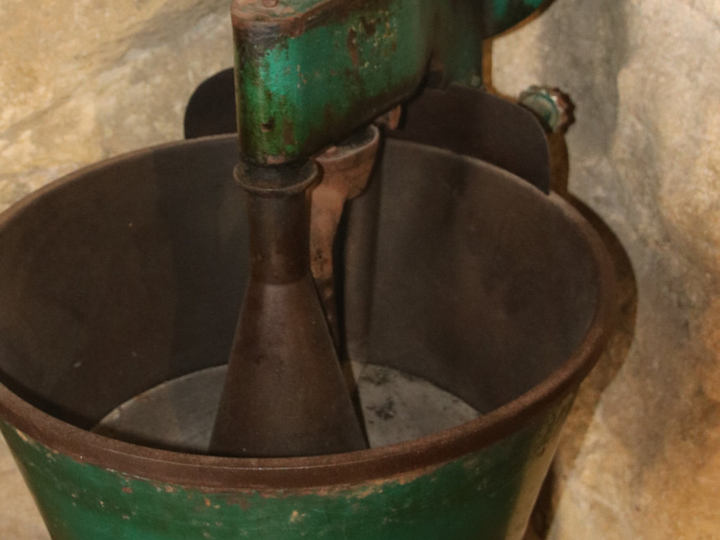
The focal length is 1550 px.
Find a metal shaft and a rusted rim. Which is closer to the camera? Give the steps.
Metal shaft: at (283, 336), depth ≈ 139.5 cm
Rusted rim: at (271, 469), depth ≈ 116.2 cm
Depths: 116.2 < 139.5
Answer: rusted rim
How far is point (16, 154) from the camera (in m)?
1.745
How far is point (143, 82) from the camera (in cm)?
176.8
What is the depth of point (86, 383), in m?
1.605
